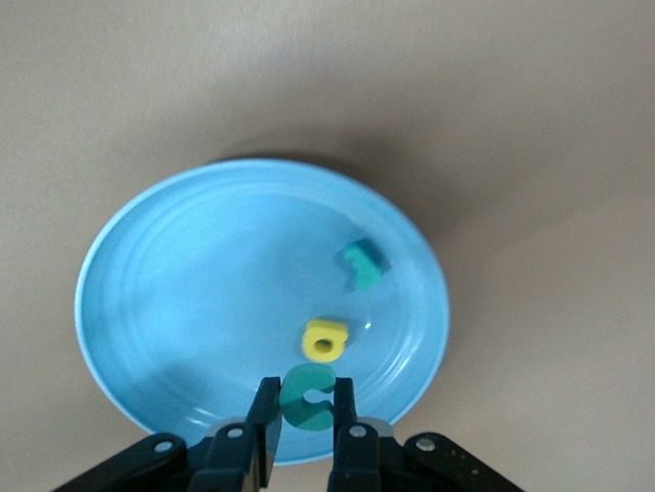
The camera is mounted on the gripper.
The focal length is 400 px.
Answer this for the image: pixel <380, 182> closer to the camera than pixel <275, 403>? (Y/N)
N.
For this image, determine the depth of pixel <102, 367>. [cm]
21.6 centimeters.
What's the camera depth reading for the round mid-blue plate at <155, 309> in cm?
22.3 centimeters.
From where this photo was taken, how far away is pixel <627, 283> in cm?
24.5 centimeters.
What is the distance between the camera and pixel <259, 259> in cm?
21.6 centimeters.
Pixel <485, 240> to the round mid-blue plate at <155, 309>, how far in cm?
19.2 centimeters.
